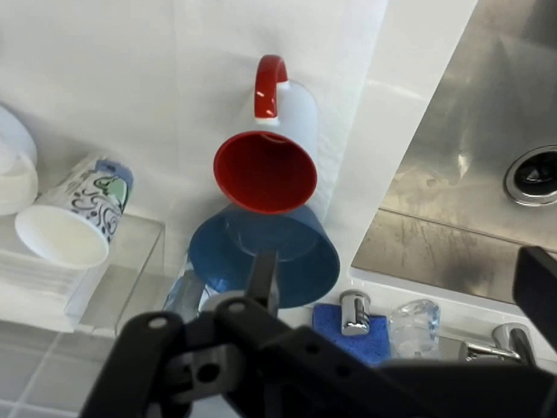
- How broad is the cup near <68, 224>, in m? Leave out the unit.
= 0.080
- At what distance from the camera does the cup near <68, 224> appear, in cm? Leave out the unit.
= 43.4
